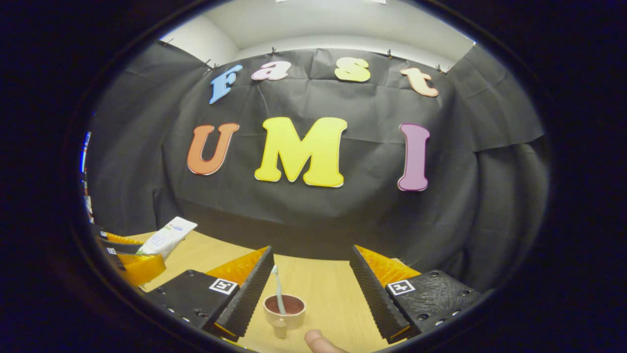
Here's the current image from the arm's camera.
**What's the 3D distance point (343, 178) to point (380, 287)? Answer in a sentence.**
The estimated distance from point (380, 287) to point (343, 178) is 51.1 cm.

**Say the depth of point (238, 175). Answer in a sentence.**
The scene depth at point (238, 175) is 59.5 cm.

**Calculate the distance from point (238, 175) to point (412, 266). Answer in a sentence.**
As the crow flies, point (238, 175) to point (412, 266) is 91.4 cm.

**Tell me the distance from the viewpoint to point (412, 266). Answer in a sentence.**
Point (412, 266) has a depth from the camera of 52.0 cm.

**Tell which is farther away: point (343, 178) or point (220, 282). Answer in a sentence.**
From the camera's viewpoint, the farther of point (343, 178) and point (220, 282) is point (343, 178).

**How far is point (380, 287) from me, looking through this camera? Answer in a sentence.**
The picture puts point (380, 287) at a depth of 6.7 cm.

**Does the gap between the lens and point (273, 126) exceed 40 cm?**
yes

